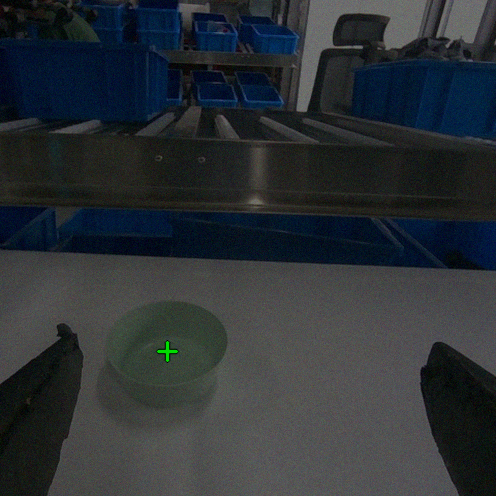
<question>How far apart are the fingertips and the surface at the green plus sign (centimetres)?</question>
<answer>36.7 centimetres.</answer>
